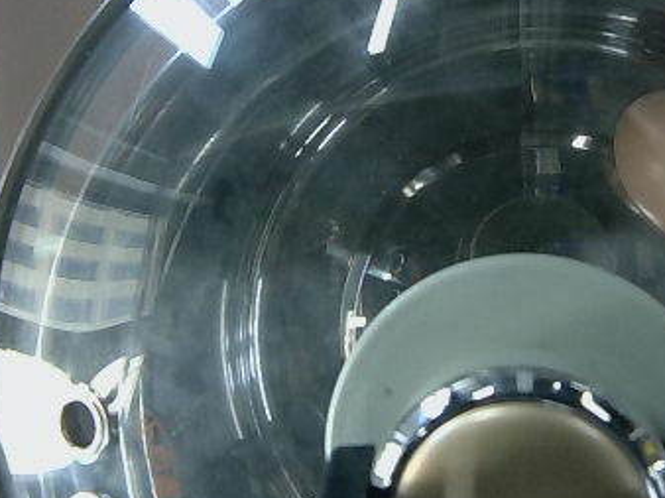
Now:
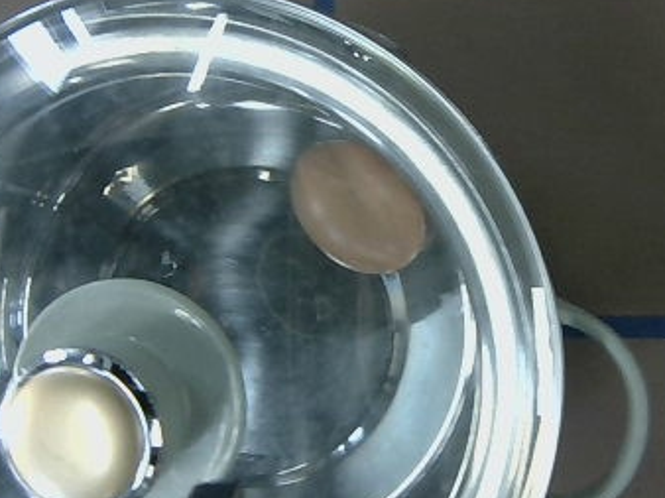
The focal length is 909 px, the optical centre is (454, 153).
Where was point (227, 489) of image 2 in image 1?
on the gripper
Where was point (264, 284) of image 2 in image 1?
hidden
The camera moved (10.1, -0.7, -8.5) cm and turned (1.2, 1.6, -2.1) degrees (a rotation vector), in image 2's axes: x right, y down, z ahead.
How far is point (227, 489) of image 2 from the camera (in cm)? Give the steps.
Same point in image 1: it moves with the camera, so can't triangulate
Depth by eye ≈ 13.8 cm
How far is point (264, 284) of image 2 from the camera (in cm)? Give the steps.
Same point in image 1: hidden, so can't triangulate
Depth by eye ≈ 37.7 cm
